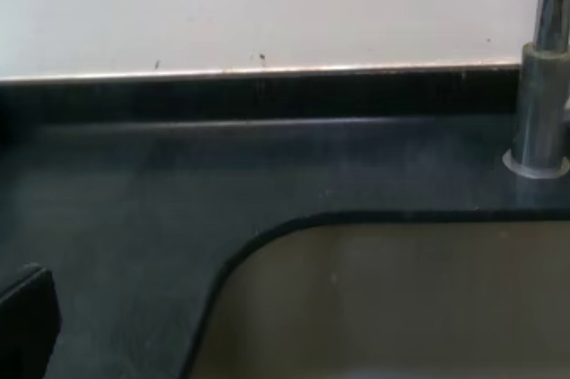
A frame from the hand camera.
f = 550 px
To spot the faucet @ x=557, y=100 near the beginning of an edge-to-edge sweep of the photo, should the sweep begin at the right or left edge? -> Right
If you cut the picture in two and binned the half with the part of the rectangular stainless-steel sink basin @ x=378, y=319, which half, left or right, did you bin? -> Right
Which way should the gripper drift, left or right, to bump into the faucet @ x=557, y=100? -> Right
